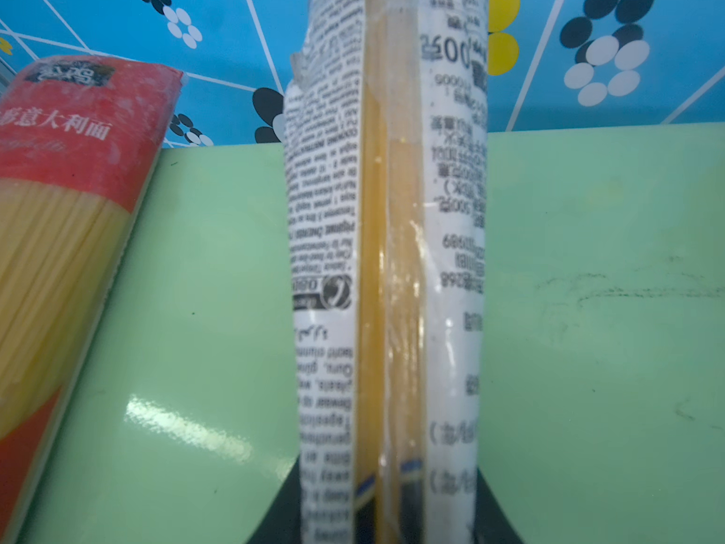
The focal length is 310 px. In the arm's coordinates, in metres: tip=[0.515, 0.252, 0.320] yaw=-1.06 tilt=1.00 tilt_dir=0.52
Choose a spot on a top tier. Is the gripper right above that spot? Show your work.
Top tier: at (609, 328)
Spot straight below the gripper: (371, 445)
Offset right in the image ≈ 0.099 m
Offset up in the image ≈ 0.041 m
Image right, in the arm's axes = (cos(yaw), sin(yaw)) = (cos(-1.06), sin(-1.06)) = (0.489, -0.872)
Image up, in the arm's axes = (-sin(yaw), cos(yaw)) = (0.872, 0.489)
Move = offset right × image right + offset up × image up = 0.099 × (0.489, -0.872) + 0.041 × (0.872, 0.489) = (0.084, -0.066) m
Target = tip + move = (0.515, 0.252) + (0.084, -0.066) = (0.599, 0.186) m
Length of the move = √(0.084² + (-0.066)²) = 0.107 m
Lined up (within 0.02 m)? 0.107 ≥ 0.02, so no
